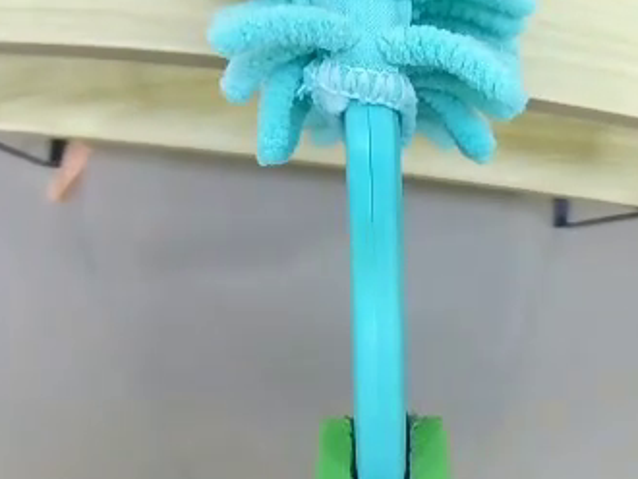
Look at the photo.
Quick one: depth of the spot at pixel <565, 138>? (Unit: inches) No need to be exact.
15 in
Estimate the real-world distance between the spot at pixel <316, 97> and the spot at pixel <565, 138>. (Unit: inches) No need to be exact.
11 in
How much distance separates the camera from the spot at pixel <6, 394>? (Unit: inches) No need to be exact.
20 in
